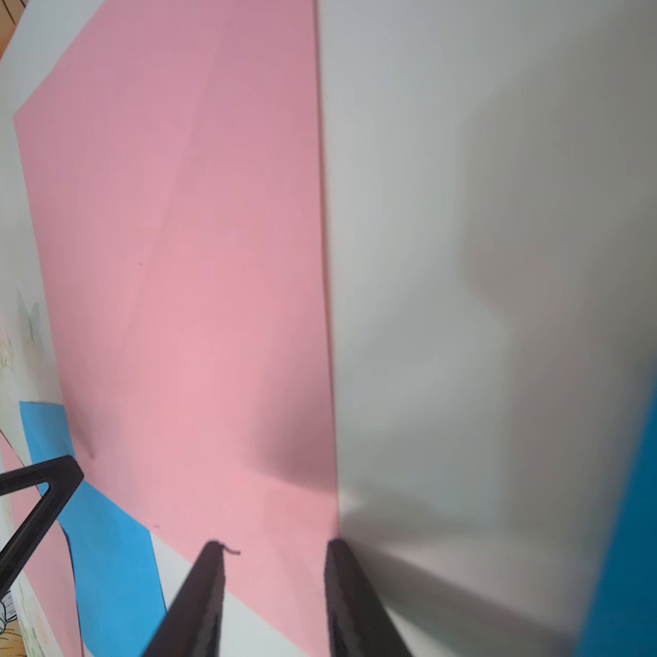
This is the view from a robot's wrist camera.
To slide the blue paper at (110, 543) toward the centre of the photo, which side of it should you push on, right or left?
Left.

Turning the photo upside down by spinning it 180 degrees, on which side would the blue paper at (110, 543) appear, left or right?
Right.

